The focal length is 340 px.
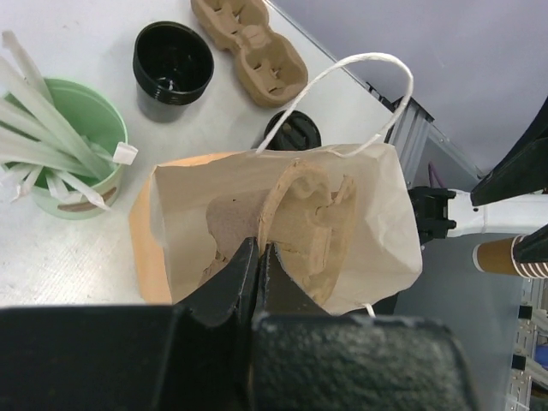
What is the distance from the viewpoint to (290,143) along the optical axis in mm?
454

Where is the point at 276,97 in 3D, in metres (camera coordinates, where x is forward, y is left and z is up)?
(0.506, -0.007, 0.169)

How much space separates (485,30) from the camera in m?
0.554

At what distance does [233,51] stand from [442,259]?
57.7 centimetres

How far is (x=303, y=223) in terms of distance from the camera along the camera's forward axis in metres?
0.173

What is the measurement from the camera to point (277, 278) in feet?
0.321

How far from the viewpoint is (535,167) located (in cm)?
26.1

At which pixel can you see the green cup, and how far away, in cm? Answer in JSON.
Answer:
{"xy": [107, 116], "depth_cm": 34.0}

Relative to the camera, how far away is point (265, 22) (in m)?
0.520

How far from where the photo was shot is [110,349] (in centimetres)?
3.1

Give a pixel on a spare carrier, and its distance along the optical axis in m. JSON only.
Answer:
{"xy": [247, 43], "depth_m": 0.502}

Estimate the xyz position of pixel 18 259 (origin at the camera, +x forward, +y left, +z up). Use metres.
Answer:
(0.384, 0.293, -0.057)

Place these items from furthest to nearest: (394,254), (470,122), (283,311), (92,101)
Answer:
(470,122) → (92,101) → (394,254) → (283,311)

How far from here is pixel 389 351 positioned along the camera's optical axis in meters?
0.031

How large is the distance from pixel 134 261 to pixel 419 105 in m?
0.668

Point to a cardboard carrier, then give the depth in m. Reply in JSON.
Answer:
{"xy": [300, 219], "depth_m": 0.172}

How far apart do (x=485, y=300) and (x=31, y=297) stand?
0.849m

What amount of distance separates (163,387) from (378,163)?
276 millimetres

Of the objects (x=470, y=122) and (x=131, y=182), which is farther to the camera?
(x=470, y=122)

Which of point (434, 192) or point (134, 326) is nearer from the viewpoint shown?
point (134, 326)
